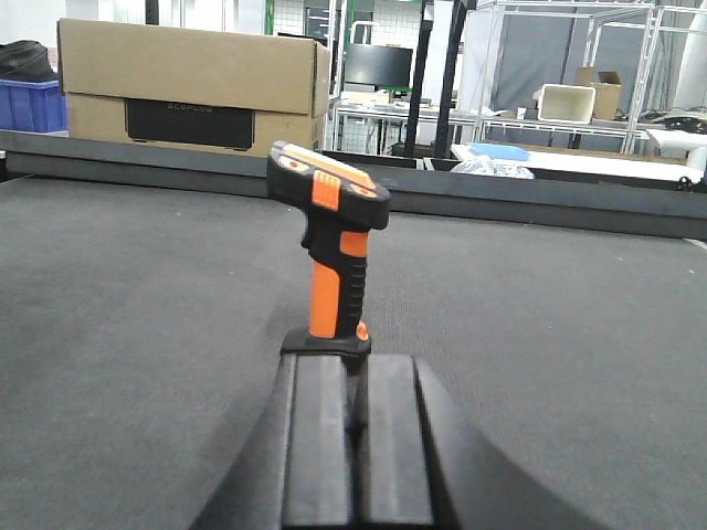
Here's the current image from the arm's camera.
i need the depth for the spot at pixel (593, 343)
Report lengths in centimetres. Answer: 55 cm
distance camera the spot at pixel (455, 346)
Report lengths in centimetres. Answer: 53 cm
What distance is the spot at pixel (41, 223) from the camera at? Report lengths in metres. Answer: 0.79 m
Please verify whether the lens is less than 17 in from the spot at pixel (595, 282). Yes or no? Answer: no
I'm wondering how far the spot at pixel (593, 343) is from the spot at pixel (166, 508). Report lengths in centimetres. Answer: 42 cm
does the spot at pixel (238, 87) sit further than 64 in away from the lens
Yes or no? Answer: no
